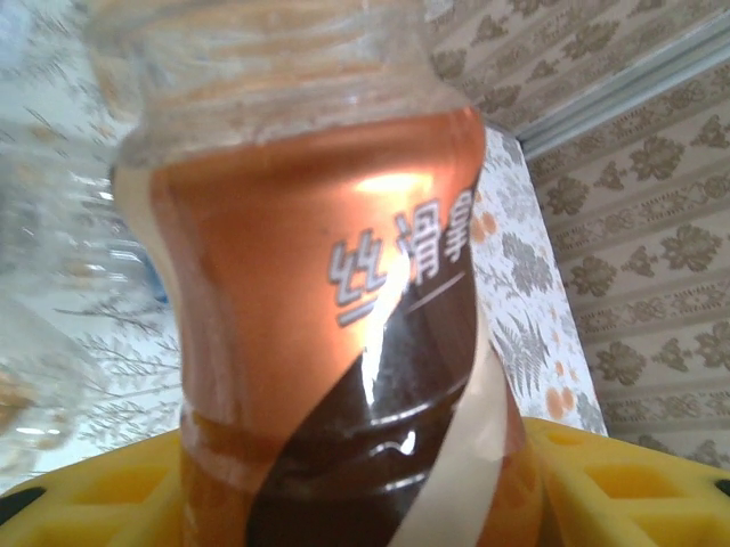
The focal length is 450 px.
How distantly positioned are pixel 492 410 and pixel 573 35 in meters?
0.626

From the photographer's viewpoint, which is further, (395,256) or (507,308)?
(507,308)

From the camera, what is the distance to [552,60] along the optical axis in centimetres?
59.3

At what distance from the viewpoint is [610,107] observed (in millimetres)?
681

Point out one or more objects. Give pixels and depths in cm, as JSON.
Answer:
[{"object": "orange-brown bottle", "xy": [331, 329], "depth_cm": 5.8}]

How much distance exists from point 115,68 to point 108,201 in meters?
0.086

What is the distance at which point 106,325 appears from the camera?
23.7 cm

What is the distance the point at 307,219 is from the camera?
0.190 ft

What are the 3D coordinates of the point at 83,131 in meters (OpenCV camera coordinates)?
(-0.168, -0.084, 0.258)

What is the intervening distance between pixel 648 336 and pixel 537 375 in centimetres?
23.8

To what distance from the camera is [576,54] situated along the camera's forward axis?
1.926ft

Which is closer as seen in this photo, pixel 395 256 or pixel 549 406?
pixel 395 256

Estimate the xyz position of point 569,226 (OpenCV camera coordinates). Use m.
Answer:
(0.335, -0.080, 0.738)

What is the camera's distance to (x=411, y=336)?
0.202 ft

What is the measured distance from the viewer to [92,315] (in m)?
0.234

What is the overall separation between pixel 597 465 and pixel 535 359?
1.668 ft

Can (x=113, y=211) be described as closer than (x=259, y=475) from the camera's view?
No

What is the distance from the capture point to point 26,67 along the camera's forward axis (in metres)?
0.248
